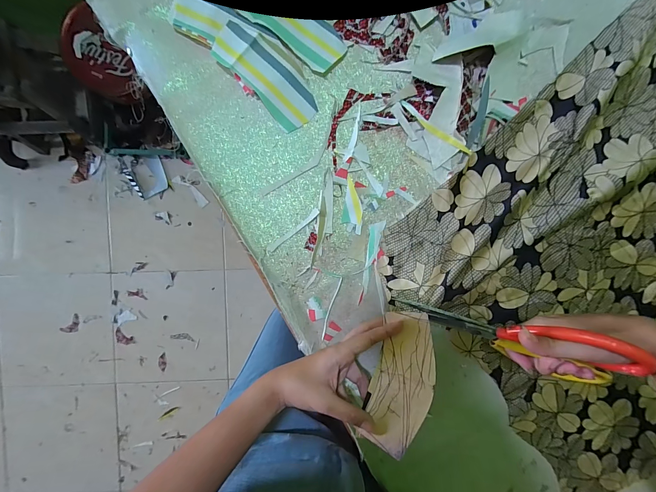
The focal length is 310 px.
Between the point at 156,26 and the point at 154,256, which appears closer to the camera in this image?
the point at 156,26

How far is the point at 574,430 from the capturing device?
0.383 metres

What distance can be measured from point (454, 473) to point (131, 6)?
2.223 feet

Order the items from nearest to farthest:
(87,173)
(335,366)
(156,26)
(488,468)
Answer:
(335,366) → (156,26) → (488,468) → (87,173)

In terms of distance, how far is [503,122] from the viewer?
35.9cm

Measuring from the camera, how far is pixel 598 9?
363mm

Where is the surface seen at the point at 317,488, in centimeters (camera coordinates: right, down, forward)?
(-1.1, 24.8, 31.2)

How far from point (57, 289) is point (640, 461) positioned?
1.545 metres

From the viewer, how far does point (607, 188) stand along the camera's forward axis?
343mm

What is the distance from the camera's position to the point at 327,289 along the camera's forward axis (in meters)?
0.373

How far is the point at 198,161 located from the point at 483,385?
0.440 m

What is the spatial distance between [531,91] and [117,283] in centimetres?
129.2

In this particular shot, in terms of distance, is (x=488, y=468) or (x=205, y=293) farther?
(x=205, y=293)

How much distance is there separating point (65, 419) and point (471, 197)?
4.914 feet

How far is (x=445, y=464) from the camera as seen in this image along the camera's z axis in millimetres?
386

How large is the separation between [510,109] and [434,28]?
0.432 ft

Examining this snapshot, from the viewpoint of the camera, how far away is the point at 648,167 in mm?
350

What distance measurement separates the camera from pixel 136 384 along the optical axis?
1091mm

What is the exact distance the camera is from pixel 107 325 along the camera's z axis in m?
1.107

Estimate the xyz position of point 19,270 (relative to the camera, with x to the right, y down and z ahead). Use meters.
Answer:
(-1.117, 0.087, 1.106)

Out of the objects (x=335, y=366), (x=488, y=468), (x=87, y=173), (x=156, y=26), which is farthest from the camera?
(x=87, y=173)

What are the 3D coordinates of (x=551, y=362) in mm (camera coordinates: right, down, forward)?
(217, 113, 296)

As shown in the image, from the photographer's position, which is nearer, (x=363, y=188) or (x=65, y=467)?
(x=363, y=188)
